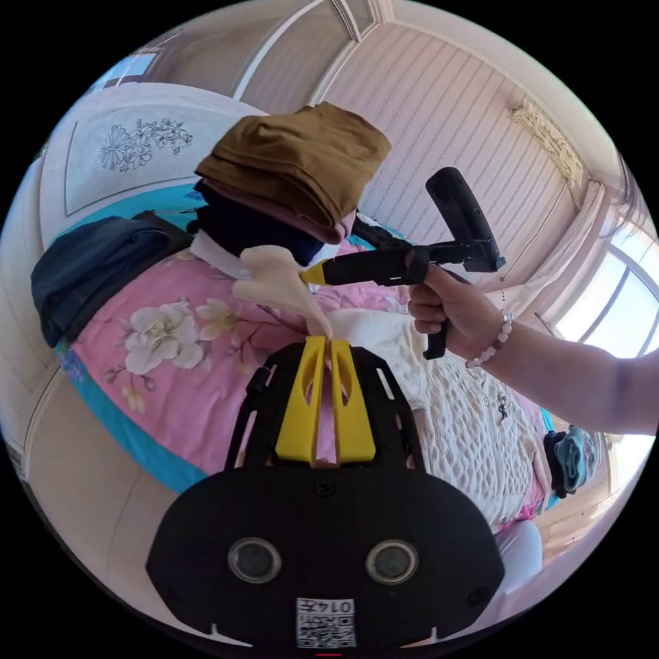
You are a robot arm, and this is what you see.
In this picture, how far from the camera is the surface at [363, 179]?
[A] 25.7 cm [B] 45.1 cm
[A]
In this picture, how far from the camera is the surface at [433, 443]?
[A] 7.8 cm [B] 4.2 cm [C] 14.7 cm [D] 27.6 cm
[D]
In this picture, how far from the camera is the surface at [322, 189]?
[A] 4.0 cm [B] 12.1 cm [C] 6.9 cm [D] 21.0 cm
[D]
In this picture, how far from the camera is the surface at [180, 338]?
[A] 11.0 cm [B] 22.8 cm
[B]
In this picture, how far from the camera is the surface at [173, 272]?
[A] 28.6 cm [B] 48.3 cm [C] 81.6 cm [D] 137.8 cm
[A]
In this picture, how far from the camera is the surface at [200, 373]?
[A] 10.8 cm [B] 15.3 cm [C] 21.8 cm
[C]
